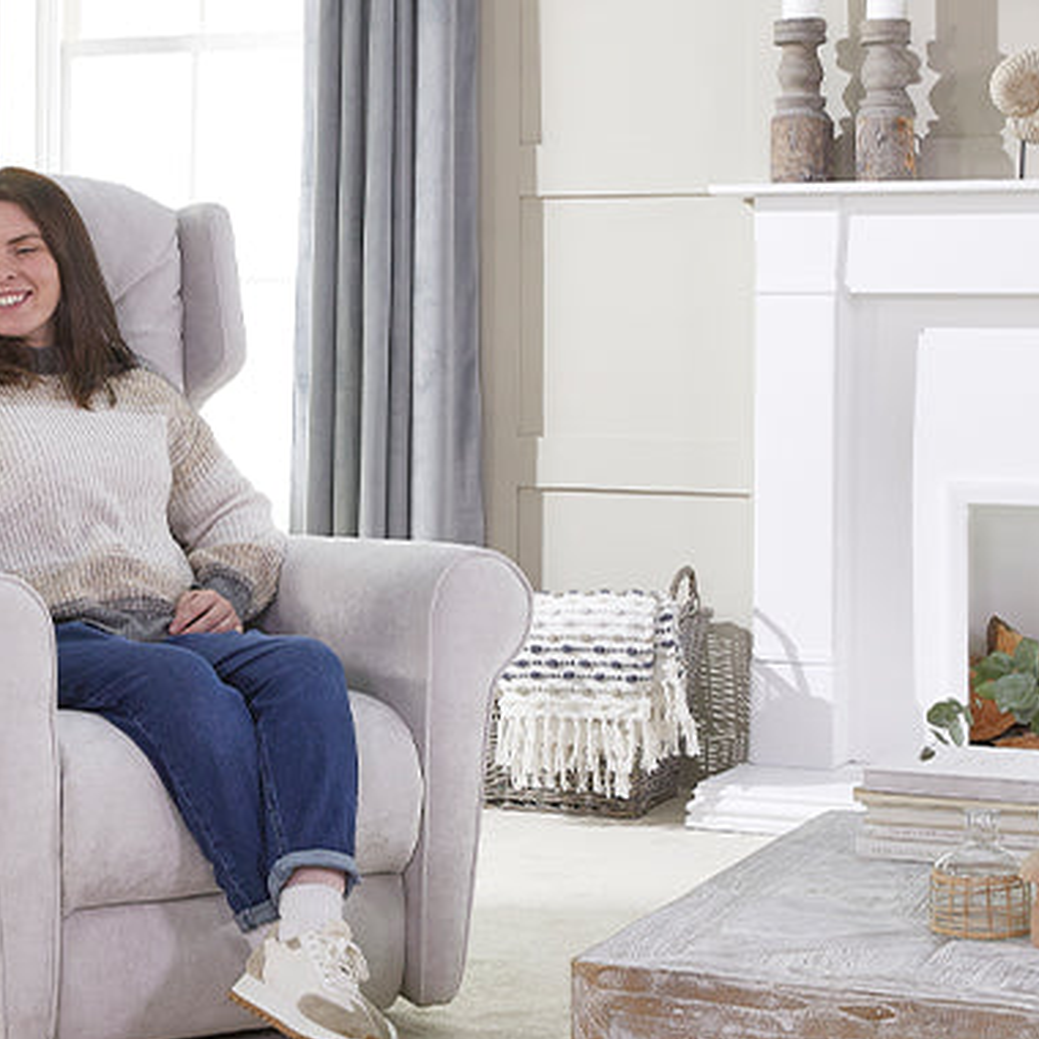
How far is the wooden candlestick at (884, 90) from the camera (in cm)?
457.4
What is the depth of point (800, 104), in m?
4.641
